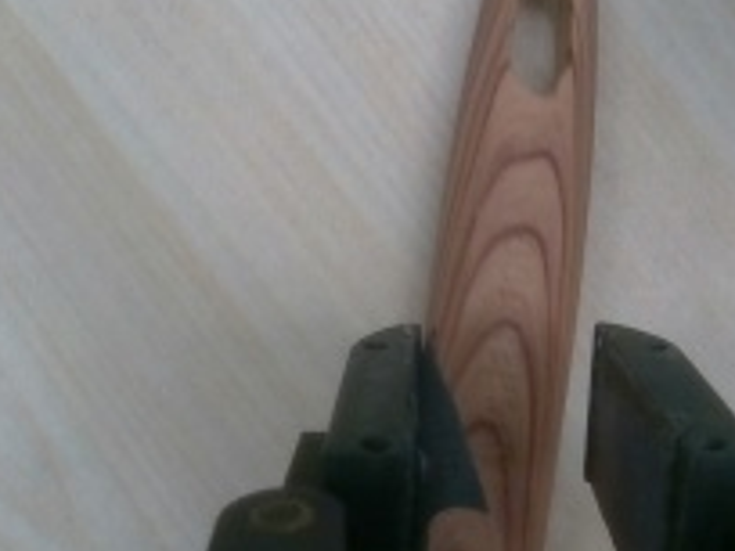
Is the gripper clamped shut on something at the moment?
No, its jaws are open around a wooden handle, with a gap visible on the right side.

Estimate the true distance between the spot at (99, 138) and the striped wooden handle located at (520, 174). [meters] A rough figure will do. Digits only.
0.07

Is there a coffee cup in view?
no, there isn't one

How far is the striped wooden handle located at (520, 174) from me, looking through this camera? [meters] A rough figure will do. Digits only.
0.12

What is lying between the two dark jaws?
a wooden handle

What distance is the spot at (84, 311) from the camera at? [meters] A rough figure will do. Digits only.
0.14

